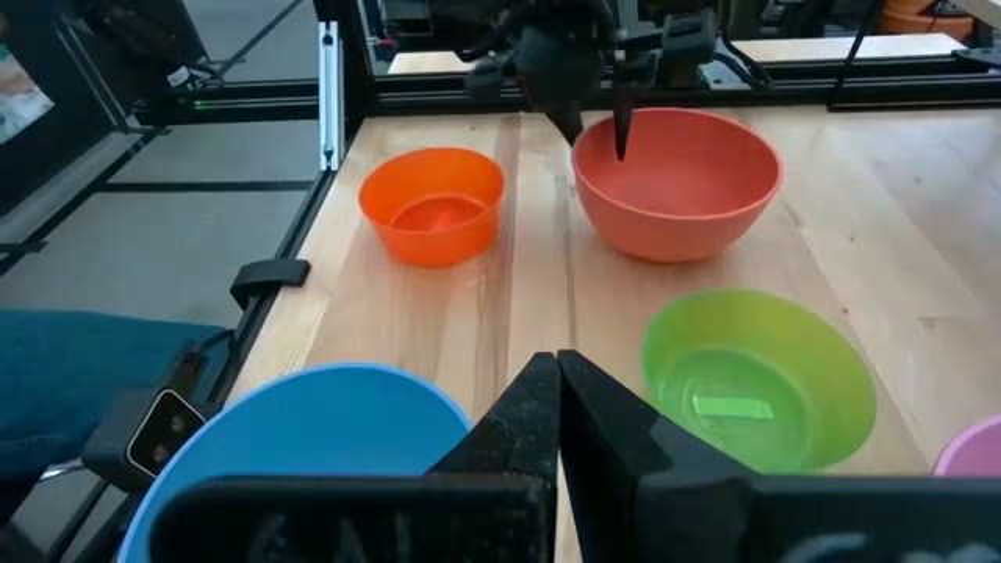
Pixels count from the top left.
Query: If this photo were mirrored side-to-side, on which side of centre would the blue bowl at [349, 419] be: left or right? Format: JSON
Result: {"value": "right"}
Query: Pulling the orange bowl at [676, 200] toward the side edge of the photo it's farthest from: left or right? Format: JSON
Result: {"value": "left"}
